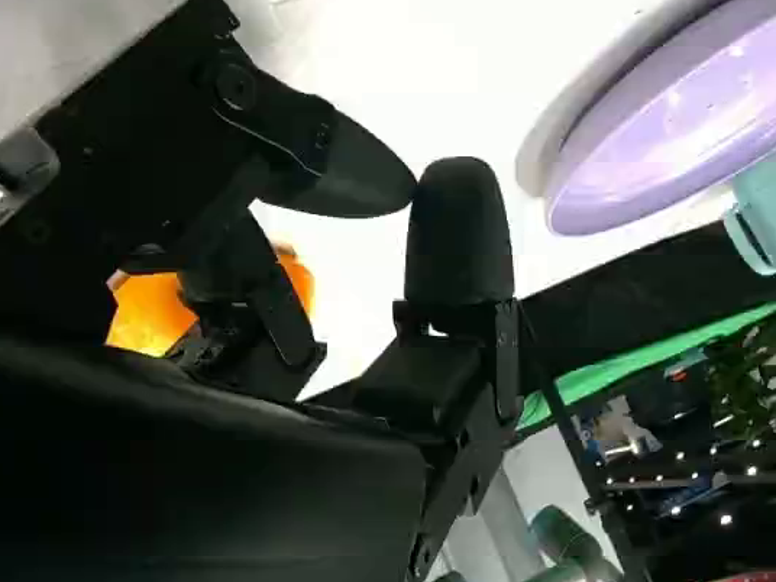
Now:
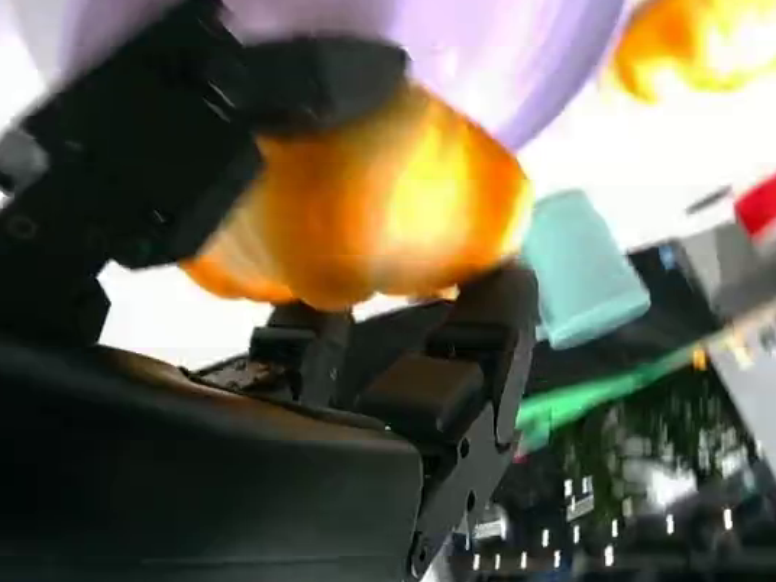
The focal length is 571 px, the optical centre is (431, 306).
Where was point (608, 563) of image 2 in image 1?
[751, 476]
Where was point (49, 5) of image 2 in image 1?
[547, 115]
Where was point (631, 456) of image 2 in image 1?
out of view
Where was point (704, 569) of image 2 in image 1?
out of view
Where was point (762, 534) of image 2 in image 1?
out of view
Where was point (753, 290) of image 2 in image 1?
out of view
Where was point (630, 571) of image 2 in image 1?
out of view
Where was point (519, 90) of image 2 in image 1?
out of view
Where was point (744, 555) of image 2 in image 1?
out of view
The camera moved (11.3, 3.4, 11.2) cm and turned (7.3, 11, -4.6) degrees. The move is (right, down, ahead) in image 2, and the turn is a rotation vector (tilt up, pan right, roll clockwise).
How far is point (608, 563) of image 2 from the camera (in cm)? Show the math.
In image 1: (751, 476)
Lens distortion: small
Without the rotation = (751, 476) rotated by (-7.3, -11, 4.6) degrees = (614, 562)
Shift in x = 614 − 608 = 6 px, too small to triangulate
Depth ≈ 433.4 cm
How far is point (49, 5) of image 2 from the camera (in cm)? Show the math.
In image 1: (547, 115)
Lens distortion: small
Without the rotation = (547, 115) rotated by (-7.3, -11, 4.6) degrees = (445, 201)
Shift in x = 445 − 49 = 396 px
Pixels from centre = 445 − 431 = 14 px
Depth = (focal length × move right − pixels from centre × move ahead) / shift = (571 × 11.3 − 14 × 11.2) / 396 = (6452.3 − 156.8) / 396 = 6295.5 / 396 = 15.9 cm
